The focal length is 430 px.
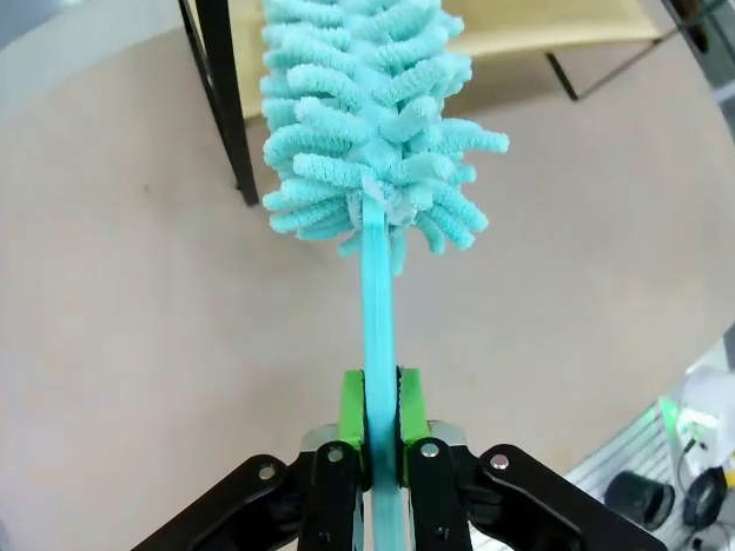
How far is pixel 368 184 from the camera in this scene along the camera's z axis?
0.385ft

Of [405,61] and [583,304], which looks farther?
[583,304]

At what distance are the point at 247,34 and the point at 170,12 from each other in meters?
0.258

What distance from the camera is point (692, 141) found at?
513mm

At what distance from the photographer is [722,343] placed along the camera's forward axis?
0.666 m

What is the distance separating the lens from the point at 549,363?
0.416 m

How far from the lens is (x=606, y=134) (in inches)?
18.41

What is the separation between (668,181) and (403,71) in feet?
1.825

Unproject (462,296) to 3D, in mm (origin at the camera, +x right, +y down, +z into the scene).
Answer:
(91, 20, 403)

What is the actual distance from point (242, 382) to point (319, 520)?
0.974 ft

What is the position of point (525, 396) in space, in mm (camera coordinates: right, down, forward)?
(163, 123, 407)

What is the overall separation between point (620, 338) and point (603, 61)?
38.0 centimetres

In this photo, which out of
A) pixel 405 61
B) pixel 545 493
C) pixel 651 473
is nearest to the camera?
pixel 545 493

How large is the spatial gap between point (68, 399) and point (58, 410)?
0.71 inches

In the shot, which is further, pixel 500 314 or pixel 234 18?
pixel 500 314

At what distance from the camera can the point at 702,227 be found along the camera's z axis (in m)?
0.495

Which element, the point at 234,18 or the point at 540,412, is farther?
the point at 540,412

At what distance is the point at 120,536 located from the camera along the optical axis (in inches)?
12.26

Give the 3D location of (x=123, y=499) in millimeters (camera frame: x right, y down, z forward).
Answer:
(-231, 211, 318)

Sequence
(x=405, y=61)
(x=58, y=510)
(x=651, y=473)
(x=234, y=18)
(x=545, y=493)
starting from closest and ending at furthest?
(x=545, y=493)
(x=405, y=61)
(x=234, y=18)
(x=58, y=510)
(x=651, y=473)

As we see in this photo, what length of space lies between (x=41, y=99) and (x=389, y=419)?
47.5cm

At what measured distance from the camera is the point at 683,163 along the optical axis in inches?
19.70

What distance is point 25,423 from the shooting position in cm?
30.4
